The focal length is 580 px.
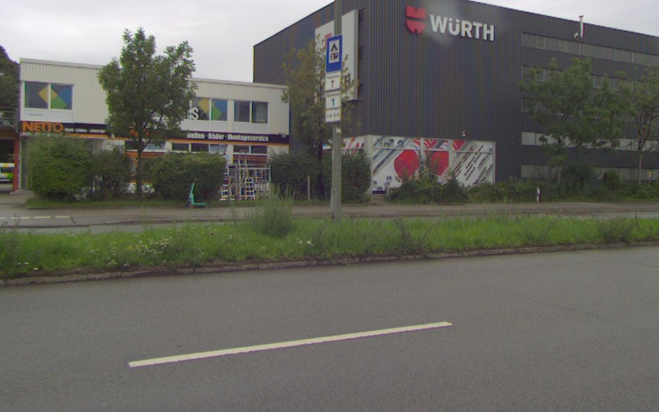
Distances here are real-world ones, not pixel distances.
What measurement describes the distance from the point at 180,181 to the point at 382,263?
18.3 meters

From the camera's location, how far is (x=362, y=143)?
34.7 metres

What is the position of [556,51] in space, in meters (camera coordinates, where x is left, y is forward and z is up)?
(-16.23, 41.76, 10.65)

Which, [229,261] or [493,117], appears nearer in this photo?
[229,261]

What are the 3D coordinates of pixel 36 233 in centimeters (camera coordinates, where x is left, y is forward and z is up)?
(373, 734, -34)

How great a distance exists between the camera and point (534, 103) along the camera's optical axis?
38.3 m

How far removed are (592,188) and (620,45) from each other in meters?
13.7

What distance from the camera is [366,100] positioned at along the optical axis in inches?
1354

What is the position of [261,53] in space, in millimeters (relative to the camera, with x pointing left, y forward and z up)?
(5799, 48596, 12397)

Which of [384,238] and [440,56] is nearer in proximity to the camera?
[384,238]

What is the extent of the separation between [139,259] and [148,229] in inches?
35.0

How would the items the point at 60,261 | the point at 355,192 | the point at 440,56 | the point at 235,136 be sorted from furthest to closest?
the point at 235,136, the point at 440,56, the point at 355,192, the point at 60,261

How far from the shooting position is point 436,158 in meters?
37.2

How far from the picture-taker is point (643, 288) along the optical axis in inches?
289

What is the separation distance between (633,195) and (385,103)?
18.7 meters

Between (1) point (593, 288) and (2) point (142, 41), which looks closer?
(1) point (593, 288)

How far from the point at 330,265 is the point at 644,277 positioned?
4.23 metres

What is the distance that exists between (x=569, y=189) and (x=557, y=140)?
3.16 m

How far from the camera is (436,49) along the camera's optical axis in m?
36.6

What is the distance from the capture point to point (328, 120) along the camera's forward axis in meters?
28.7

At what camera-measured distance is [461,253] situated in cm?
982

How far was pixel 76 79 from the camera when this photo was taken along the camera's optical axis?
3553cm

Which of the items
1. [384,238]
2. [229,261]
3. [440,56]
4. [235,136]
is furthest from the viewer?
[235,136]
